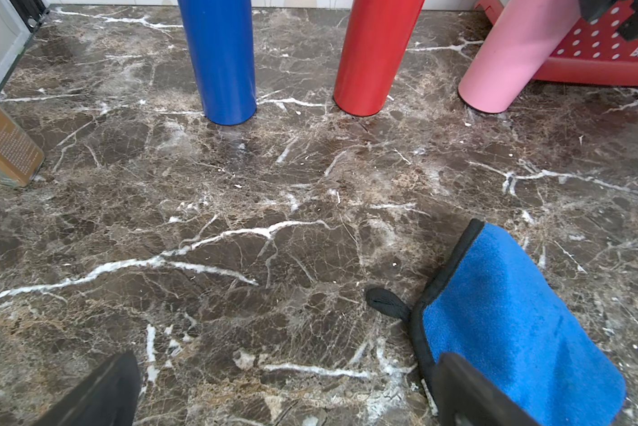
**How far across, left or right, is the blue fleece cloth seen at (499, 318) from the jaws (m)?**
0.146 metres right to line up with the blue fleece cloth seen at (499, 318).

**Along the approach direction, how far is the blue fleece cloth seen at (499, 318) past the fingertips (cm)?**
8.6 centimetres forward.

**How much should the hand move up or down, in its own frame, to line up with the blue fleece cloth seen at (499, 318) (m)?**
In the gripper's own frame, the vertical correction needed to align with the blue fleece cloth seen at (499, 318) is 0.072 metres down.

